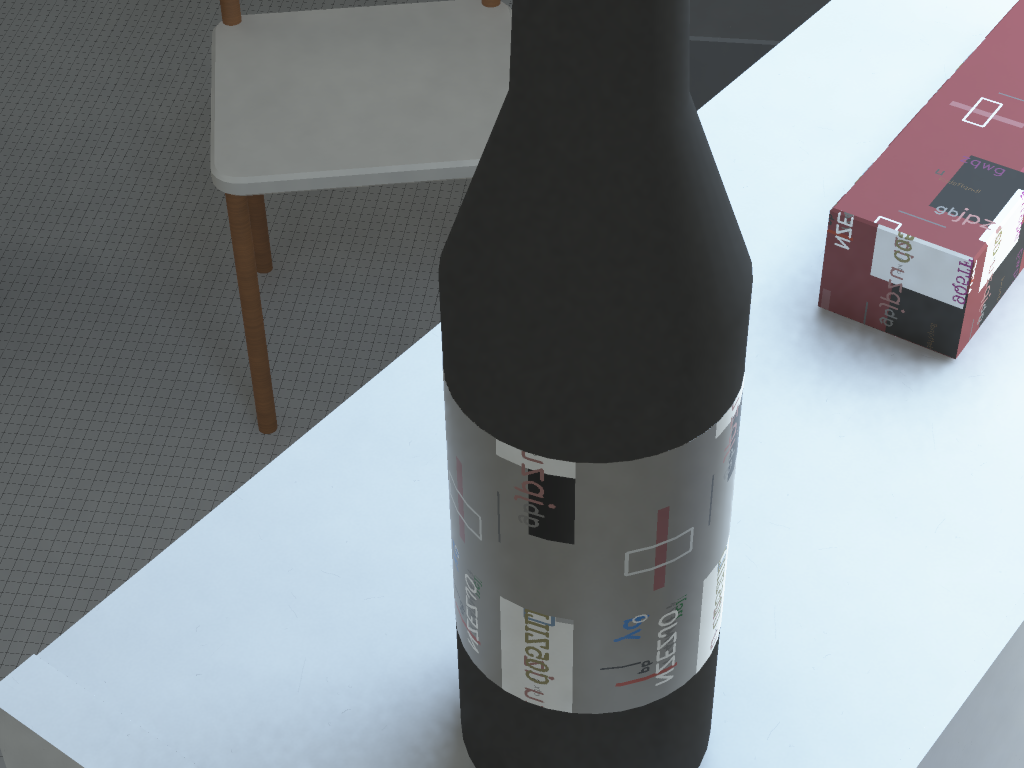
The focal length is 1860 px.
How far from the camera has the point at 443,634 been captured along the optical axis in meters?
0.469

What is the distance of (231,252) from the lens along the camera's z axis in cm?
306.0

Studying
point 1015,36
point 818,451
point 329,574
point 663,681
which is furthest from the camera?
point 1015,36

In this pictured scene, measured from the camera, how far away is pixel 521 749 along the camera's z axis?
1.361 feet

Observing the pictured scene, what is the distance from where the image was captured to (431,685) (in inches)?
17.97

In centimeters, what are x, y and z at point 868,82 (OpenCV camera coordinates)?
(12.5, -10.6, 65.3)

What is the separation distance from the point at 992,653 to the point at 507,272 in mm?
196

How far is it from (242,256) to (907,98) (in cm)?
193.7

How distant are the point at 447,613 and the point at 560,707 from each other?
0.262 feet

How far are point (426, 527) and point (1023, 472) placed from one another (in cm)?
16.3

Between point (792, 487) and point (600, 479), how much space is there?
0.165 metres

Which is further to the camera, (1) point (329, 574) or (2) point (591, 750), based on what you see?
(1) point (329, 574)

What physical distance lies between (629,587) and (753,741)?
0.089m

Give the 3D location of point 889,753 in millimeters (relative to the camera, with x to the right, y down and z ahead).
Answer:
(89, 87, 440)

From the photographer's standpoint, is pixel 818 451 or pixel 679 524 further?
pixel 818 451

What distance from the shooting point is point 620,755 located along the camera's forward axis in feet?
1.347

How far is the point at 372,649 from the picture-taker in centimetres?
46.5

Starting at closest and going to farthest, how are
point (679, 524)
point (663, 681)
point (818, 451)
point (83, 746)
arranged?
point (679, 524) < point (663, 681) < point (83, 746) < point (818, 451)

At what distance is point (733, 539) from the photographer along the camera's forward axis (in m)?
0.492

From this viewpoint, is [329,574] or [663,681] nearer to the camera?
[663,681]

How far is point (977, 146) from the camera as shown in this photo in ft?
1.833

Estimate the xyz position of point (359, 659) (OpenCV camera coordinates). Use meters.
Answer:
(-0.038, 0.068, 0.463)

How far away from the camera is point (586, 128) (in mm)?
316
